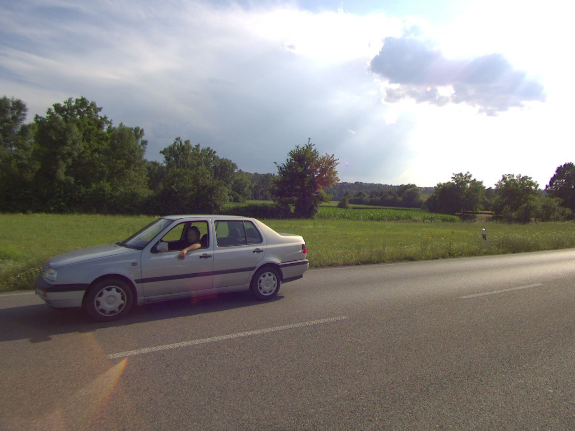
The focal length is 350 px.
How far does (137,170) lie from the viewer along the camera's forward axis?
42415 millimetres

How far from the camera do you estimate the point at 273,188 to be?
4356 cm

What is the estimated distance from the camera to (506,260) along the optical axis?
11958 mm

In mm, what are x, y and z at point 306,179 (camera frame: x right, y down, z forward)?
(2451, -4529, 46090)

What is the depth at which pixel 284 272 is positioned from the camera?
20.4ft

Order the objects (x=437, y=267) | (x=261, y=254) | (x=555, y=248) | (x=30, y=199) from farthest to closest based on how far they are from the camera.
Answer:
(x=30, y=199), (x=555, y=248), (x=437, y=267), (x=261, y=254)

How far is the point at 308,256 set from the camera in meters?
6.55

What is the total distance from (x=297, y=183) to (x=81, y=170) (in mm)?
24422

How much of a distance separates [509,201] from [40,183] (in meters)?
80.1

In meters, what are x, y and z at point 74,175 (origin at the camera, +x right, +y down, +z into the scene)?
(-22.45, -4.09, 37.13)

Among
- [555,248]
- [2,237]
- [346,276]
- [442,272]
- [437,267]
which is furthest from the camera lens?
[555,248]

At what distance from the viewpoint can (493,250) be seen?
50.4 feet

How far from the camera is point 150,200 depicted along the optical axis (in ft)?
123

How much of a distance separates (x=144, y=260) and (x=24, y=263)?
12.1 feet

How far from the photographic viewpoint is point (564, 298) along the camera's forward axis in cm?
674

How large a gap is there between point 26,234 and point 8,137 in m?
31.4

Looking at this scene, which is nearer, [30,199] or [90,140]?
[30,199]

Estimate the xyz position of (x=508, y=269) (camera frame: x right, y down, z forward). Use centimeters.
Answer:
(634, 148, 1023)

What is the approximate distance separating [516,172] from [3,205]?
282ft

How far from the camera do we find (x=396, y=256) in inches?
488

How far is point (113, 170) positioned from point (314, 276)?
41.2 metres

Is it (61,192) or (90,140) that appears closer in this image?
(61,192)

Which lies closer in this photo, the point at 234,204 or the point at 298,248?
the point at 298,248
